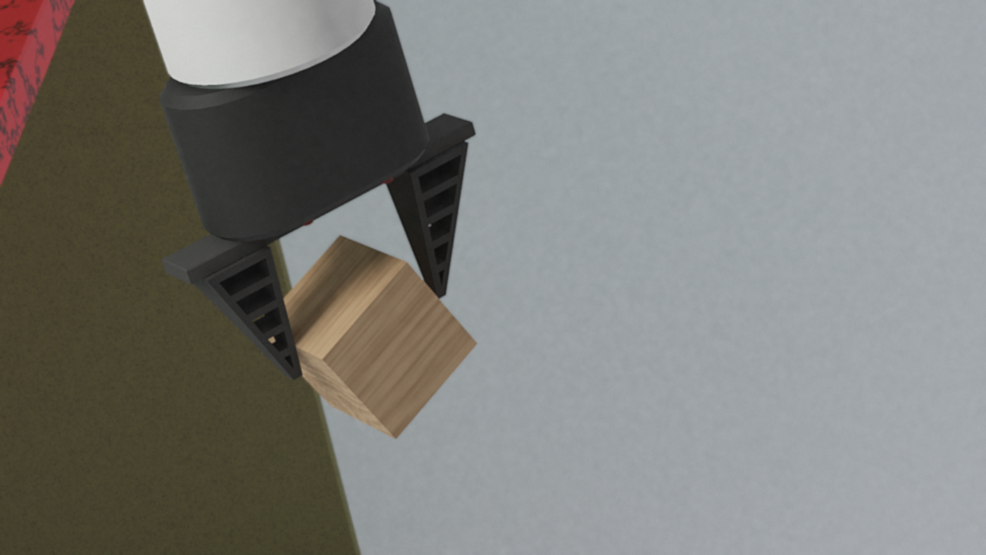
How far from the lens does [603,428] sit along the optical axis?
2.442m

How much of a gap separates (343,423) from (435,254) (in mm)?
1589

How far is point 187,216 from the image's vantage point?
82.95 inches

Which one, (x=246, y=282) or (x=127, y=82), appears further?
(x=127, y=82)

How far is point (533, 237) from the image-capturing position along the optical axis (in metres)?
2.786

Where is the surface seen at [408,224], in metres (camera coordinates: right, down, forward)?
(-0.031, -0.019, 0.946)

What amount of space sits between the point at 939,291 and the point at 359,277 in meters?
1.682

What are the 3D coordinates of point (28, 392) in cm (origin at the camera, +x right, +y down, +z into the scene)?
(-39.2, 9.7, 219.6)

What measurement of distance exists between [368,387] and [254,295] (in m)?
0.052

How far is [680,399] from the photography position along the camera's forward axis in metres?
2.460

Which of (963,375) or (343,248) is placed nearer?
(343,248)

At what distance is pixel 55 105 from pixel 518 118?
3.450 feet

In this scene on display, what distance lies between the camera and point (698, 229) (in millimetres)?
2736

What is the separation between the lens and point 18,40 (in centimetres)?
152.7

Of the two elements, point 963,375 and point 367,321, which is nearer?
point 367,321

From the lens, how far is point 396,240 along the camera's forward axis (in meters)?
2.837

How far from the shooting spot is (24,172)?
6.858 feet
